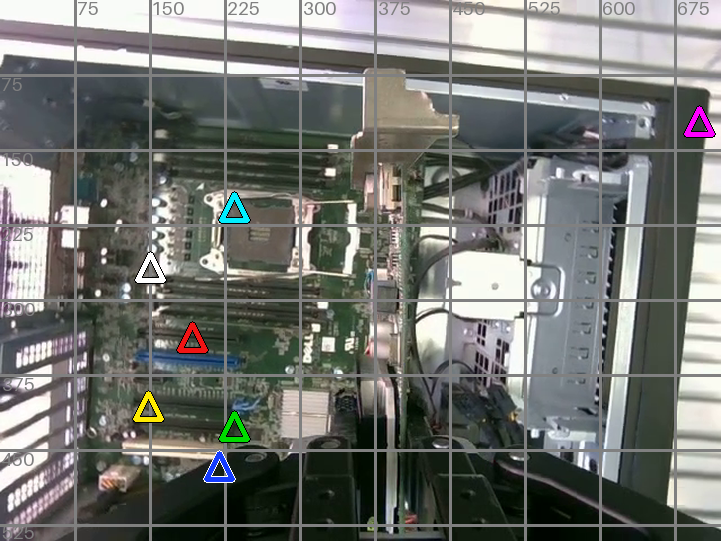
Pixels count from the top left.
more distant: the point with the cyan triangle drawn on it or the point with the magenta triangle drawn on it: the point with the cyan triangle drawn on it
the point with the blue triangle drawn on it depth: 9.4 centimeters
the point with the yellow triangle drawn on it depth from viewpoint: 39.8 centimeters
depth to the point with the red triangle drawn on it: 39.2 centimeters
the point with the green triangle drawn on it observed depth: 40.1 centimeters
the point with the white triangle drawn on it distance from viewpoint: 39.4 centimeters
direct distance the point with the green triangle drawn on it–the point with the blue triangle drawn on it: 33.2 centimeters
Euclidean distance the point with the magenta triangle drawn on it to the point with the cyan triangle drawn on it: 34.1 centimeters
